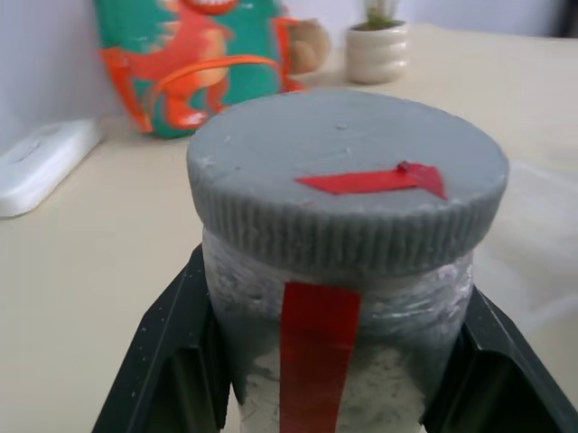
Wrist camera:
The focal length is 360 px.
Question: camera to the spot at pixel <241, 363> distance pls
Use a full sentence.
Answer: Seen from the camera, the spot at pixel <241, 363> lies at a depth of 64mm.

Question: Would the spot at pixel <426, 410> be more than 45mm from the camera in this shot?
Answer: Yep.

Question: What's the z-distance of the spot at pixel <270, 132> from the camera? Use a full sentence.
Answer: The spot at pixel <270, 132> appears at a camera distance of 62mm.

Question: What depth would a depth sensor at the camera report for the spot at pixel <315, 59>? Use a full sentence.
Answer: The depth of the spot at pixel <315, 59> is 554mm.

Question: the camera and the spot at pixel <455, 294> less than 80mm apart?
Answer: Yep.

